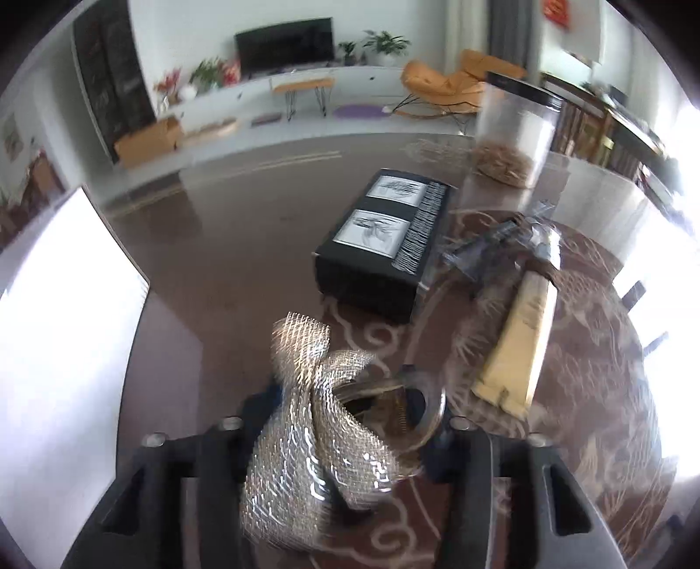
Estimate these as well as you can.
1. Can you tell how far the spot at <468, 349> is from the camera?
Approximately 4.8 inches
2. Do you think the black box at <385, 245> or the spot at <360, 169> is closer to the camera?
The black box at <385, 245>
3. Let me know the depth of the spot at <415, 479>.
Approximately 3.5 inches
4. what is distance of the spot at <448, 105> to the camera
Approximately 50.2 inches
